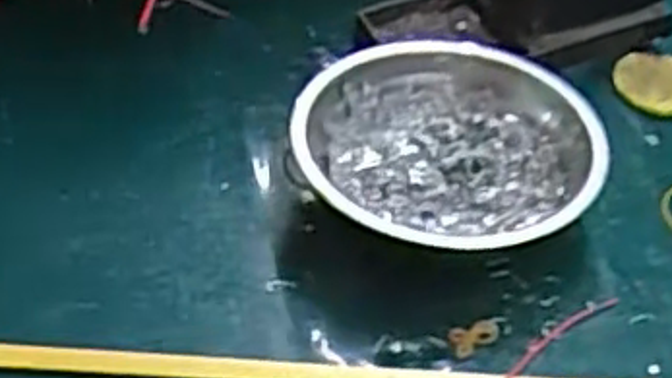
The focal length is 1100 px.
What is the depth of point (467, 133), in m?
0.447
